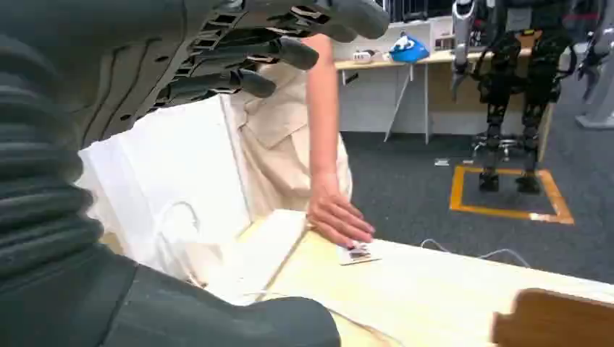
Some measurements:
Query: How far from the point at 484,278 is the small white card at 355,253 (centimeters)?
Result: Roughly 14.9 centimeters
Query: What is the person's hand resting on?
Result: a small white card on the table
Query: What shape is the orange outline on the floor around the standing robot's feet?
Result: a rectangle
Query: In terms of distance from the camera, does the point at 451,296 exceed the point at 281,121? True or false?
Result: False
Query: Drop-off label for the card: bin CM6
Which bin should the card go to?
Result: bin CM6
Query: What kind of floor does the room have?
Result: The room has a dark grey carpeted floor.
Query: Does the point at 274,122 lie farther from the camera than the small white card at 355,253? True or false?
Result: True
